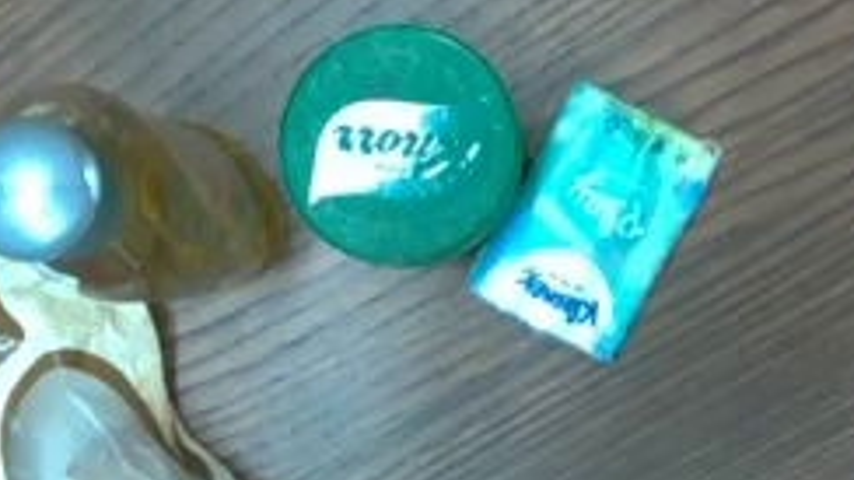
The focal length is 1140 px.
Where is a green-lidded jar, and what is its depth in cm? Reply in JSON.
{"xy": [404, 138], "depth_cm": 29.9}
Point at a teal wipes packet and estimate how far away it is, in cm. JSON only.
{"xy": [575, 257], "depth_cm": 35.1}
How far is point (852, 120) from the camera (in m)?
0.36
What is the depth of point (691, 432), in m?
0.37
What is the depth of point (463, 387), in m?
0.38
